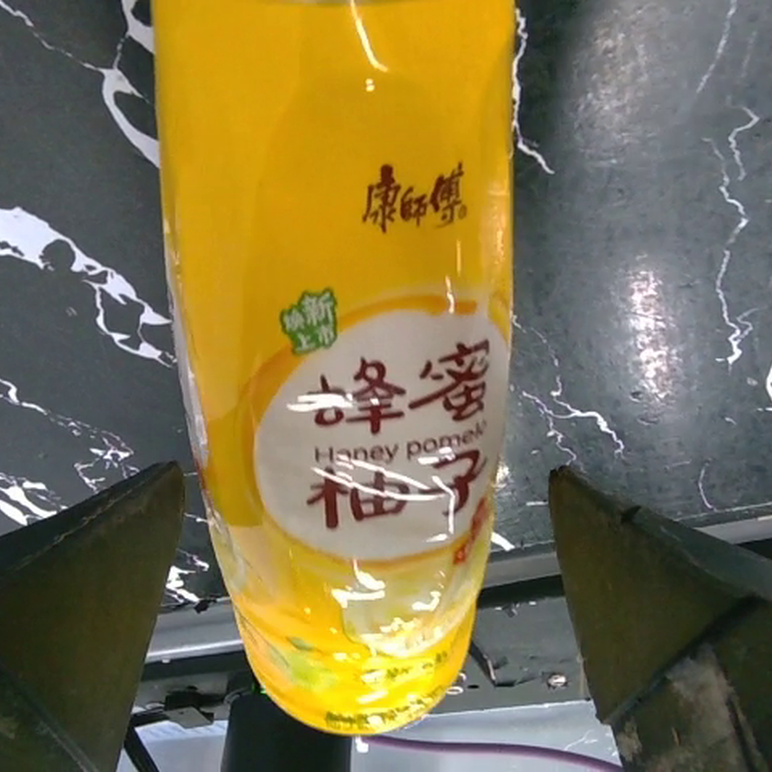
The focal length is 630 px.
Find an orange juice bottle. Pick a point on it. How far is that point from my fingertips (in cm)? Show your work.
Where the fingertips would meet: at (362, 473), depth ≈ 14.9 cm
Orange juice bottle: at (338, 132), depth ≈ 8.0 cm
Forward = object depth - fingertip depth = 8.0 - 14.9 = -6.9 cm
Right of the fingertips ≈ -0.2 cm
Down from the fingertips ≈ -5.2 cm
Straight-line distance = √(forward² + right² + down²) = √((-6.9)² + (-0.2)² + (-5.2)²) = 8.6 cm
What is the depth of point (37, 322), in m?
0.161
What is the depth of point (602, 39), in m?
0.108
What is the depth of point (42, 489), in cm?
21.7
